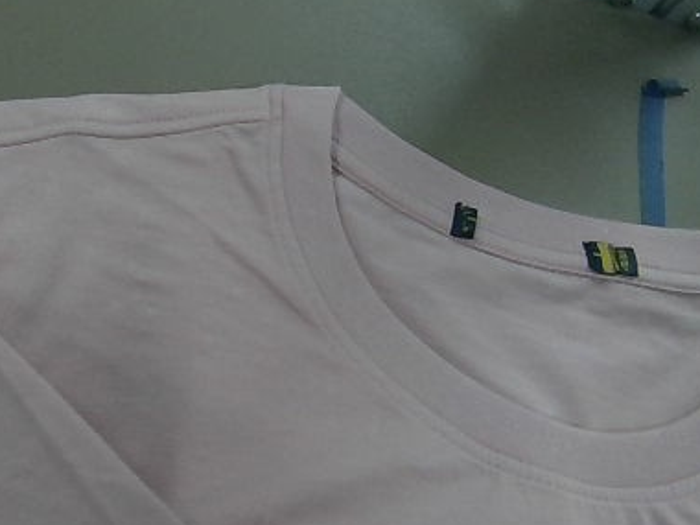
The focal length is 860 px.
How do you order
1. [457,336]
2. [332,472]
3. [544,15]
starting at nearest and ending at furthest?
[332,472] < [457,336] < [544,15]

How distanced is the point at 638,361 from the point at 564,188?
0.204ft

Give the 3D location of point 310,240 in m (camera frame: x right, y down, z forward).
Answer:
(-0.012, -0.007, 0.260)

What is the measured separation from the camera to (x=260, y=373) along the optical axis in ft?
0.79

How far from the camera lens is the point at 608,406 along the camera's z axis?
0.28 m

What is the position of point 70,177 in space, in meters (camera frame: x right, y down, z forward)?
(-0.081, -0.025, 0.241)

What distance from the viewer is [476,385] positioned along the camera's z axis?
26.1 cm

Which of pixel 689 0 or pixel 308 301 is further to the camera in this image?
pixel 689 0

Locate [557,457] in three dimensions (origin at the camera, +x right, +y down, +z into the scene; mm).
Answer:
(60, 57, 261)

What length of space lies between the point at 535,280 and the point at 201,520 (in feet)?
0.43

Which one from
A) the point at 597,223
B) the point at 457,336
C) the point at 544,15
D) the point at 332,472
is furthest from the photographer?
the point at 544,15

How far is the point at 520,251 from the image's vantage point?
28.5cm

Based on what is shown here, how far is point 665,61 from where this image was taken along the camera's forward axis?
341 millimetres

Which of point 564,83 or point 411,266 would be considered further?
point 564,83

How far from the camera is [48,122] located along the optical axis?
0.24 m

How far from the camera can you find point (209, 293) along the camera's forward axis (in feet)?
0.80

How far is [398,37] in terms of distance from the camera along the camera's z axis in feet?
0.99

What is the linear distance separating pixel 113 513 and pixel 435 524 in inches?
3.46

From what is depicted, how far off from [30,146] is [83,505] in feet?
0.34

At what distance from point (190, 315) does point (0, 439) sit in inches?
2.37

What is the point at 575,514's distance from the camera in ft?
0.84

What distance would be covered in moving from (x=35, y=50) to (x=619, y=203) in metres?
0.20
